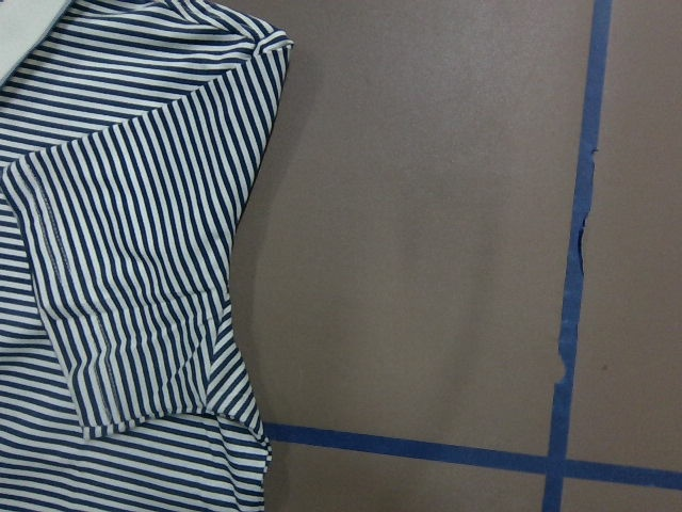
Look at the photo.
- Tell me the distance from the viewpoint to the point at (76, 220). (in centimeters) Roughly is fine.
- approx. 28 centimeters
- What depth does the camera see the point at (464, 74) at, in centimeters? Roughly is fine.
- approx. 28 centimeters
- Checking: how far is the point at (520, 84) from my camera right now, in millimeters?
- approx. 282 millimeters
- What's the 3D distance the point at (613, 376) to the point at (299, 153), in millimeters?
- approx. 216 millimeters
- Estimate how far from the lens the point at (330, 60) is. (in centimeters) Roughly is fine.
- approx. 29 centimeters
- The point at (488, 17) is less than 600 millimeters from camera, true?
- yes
